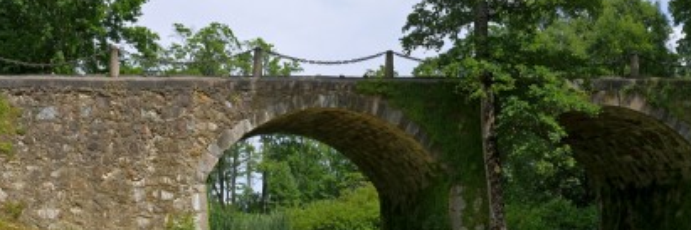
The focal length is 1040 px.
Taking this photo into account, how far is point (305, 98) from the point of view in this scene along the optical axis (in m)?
21.0

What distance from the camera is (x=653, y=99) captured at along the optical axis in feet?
74.8

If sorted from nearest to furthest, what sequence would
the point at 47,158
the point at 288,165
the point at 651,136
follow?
the point at 47,158 < the point at 651,136 < the point at 288,165

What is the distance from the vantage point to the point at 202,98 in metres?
20.5

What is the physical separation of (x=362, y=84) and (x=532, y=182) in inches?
170

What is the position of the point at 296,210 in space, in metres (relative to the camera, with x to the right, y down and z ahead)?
(-2.09, 4.14, 44.90)

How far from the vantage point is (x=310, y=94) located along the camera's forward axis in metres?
21.0

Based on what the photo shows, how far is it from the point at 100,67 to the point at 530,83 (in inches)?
585

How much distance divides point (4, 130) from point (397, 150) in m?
8.53

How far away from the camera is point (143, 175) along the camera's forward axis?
65.7ft

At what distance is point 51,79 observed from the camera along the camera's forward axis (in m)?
19.8

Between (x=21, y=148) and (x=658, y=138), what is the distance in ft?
45.8

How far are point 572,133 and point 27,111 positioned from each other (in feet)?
42.0

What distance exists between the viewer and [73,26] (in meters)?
29.1

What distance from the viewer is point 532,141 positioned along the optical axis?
771 inches

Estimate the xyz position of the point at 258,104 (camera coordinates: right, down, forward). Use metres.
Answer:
(-1.73, -0.19, 20.77)

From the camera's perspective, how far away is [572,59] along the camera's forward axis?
2084cm

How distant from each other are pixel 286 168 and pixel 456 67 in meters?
33.9

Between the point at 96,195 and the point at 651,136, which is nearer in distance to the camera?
the point at 96,195

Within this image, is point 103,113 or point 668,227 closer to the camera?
point 103,113

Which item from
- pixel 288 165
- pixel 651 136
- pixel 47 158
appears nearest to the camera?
pixel 47 158

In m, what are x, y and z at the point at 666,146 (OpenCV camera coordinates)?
(7.47, 0.75, 24.12)
